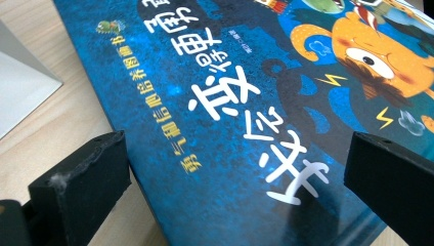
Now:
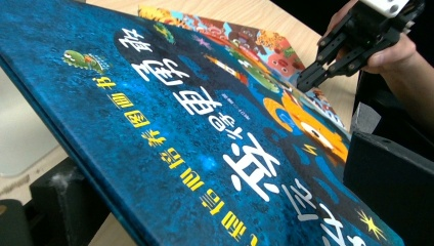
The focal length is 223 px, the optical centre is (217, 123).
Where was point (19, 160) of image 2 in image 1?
out of view
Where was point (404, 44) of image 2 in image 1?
out of view
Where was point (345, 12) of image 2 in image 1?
out of view
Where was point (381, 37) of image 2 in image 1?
out of view
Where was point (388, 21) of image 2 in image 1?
out of view
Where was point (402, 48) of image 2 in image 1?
out of view
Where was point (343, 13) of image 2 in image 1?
out of view
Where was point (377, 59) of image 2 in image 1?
out of view
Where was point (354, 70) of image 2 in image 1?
out of view
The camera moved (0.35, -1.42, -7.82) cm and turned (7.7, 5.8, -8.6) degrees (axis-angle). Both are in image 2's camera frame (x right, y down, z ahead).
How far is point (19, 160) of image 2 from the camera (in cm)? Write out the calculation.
Match in image 1: out of view, so can't triangulate
Depth by eye ≈ 17.5 cm
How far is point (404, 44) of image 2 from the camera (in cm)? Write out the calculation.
Match in image 1: out of view, so can't triangulate
Depth by eye ≈ 26.7 cm
